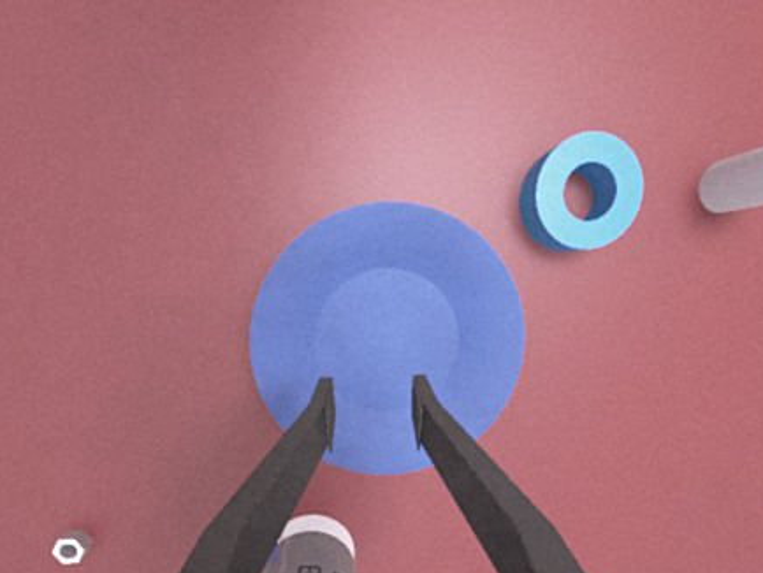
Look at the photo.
range to the roll of tape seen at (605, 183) from gripper tips (inches)	7
Euclidean distance to point (238, 46) from fingertips (inches)	8
the cylinder lateral side relative to the gripper	right
the cylinder vert. offset from the tool axis, wrist cam (inches; use signs: + is down)	-3
the plate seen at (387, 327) left-right relation to gripper	right
the nut depth from viewpoint (inches)	9
